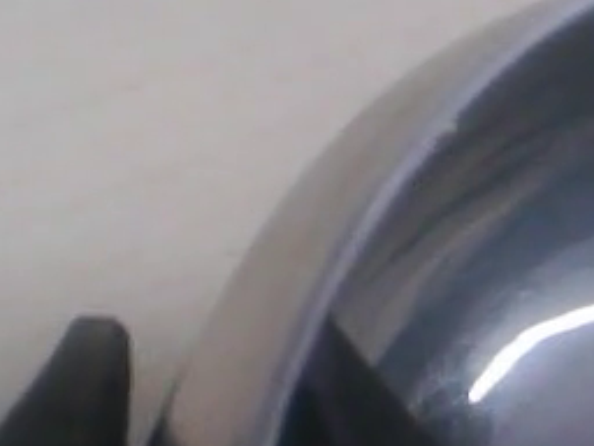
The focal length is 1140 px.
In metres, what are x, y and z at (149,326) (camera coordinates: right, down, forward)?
(-0.020, 0.014, 0.157)

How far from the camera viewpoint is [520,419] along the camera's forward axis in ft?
0.518

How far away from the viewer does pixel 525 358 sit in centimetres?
16.0

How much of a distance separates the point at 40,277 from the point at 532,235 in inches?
2.67

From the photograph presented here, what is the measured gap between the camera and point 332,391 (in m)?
0.101

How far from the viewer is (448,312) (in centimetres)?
15.6

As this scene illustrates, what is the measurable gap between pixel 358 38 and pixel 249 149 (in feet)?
0.085

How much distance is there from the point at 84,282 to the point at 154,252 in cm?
1.1

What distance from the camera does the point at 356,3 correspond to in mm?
177

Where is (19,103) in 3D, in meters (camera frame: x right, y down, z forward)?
(-0.039, -0.017, 0.156)

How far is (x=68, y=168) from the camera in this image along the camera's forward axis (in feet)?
0.514

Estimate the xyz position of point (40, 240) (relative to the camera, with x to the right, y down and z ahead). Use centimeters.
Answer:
(-3.5, 0.2, 15.4)

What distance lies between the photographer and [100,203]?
0.157 meters

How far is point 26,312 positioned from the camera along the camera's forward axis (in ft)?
0.497

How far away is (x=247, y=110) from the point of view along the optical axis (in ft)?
0.549
